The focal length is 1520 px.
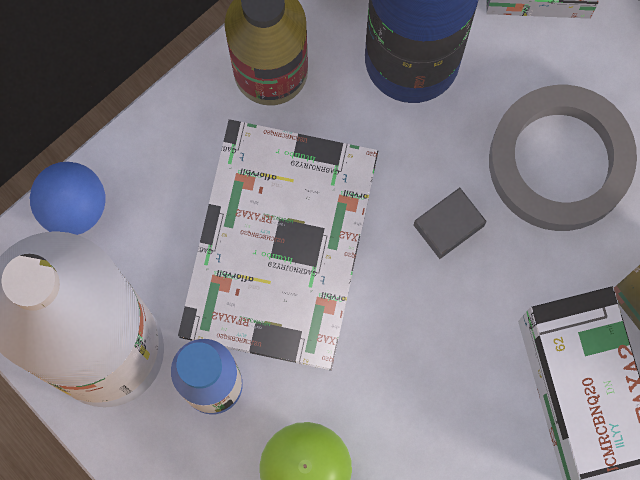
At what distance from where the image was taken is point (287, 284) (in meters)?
1.156

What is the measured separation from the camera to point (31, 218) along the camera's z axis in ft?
3.871

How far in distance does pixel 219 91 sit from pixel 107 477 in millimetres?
311

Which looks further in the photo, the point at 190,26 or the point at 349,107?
the point at 190,26

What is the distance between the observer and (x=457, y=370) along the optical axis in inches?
45.49

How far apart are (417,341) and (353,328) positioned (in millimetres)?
50

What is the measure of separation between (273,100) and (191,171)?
8.5cm

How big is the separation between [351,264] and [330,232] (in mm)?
30

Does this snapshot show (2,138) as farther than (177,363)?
Yes

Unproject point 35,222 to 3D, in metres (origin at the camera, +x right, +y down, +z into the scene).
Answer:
(-0.221, -0.014, 1.179)

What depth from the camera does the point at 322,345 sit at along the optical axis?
3.763ft

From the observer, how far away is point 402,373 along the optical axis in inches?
45.48

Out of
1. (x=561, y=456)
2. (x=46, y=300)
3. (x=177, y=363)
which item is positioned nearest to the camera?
(x=46, y=300)

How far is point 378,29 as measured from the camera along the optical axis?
1077 millimetres

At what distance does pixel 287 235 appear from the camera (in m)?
1.164

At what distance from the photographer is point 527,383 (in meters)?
1.153

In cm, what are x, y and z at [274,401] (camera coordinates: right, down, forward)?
(-3.4, 12.2, 115.1)

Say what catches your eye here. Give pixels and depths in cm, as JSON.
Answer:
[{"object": "bottle", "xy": [76, 320], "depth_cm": 89.5}, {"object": "ball", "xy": [67, 198], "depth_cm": 112.5}]
